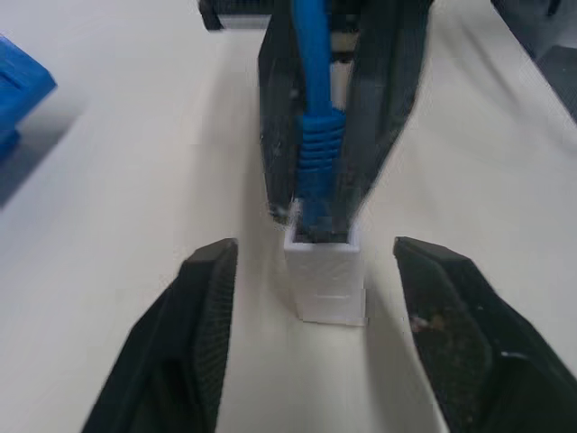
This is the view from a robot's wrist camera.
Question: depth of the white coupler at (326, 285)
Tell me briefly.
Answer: It's roughly 3.8 inches from the lens.

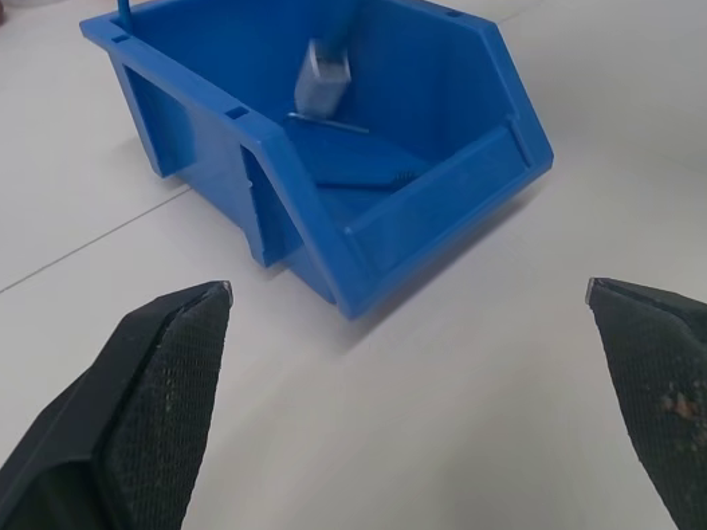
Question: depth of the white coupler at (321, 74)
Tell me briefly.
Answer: It's roughly 10.6 inches from the lens.

